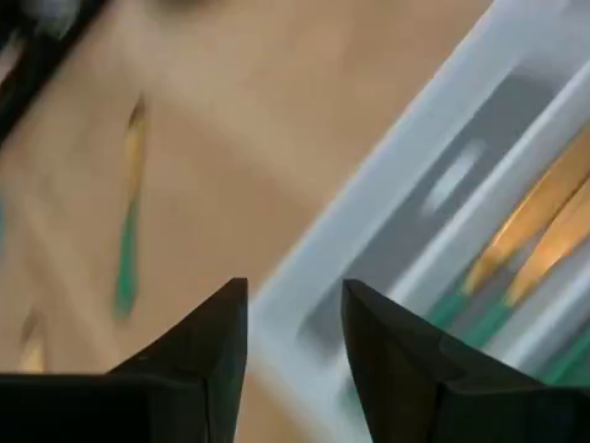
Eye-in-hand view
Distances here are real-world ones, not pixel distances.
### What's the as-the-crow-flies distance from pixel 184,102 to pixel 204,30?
3.5 inches

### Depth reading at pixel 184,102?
15.7 inches

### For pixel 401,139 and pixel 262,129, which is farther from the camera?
pixel 262,129

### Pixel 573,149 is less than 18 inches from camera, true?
yes

